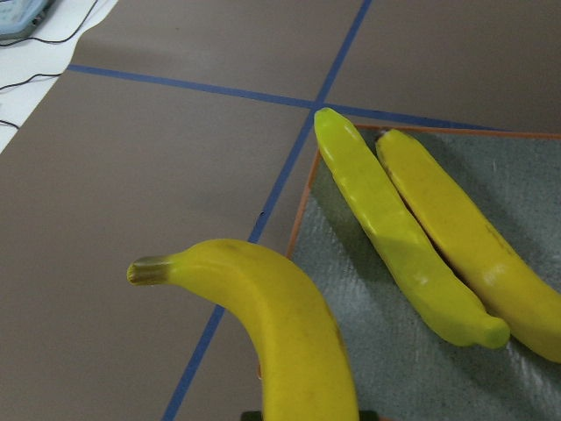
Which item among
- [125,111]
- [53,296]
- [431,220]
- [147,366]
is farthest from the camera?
[125,111]

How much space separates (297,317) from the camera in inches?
5.64

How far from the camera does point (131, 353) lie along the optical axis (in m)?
0.363

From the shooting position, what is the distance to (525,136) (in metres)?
0.293

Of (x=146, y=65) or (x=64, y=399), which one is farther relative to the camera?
(x=146, y=65)

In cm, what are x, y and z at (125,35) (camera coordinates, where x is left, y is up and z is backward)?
(22.4, 25.6, -58.8)

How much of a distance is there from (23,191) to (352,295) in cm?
43.3

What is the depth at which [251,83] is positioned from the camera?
47.5 cm

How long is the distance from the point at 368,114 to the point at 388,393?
268 mm

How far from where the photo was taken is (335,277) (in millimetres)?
285

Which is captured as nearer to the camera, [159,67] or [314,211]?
[314,211]

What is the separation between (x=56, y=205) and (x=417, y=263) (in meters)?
0.408

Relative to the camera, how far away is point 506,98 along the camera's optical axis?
0.378 m

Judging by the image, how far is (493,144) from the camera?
0.984 feet

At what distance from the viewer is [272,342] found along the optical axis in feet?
0.449

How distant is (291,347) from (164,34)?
0.544 m

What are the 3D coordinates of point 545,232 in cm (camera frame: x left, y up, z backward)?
(-17.9, -1.4, -27.3)

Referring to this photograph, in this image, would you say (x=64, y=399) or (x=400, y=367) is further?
(x=64, y=399)

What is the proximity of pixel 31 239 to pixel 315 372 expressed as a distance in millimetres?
442

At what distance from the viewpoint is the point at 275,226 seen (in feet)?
1.251

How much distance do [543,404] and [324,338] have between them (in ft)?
0.556

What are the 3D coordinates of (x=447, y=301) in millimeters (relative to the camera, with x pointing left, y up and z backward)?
(-101, -54, -245)

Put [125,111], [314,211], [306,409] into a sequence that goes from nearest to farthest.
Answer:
1. [306,409]
2. [314,211]
3. [125,111]
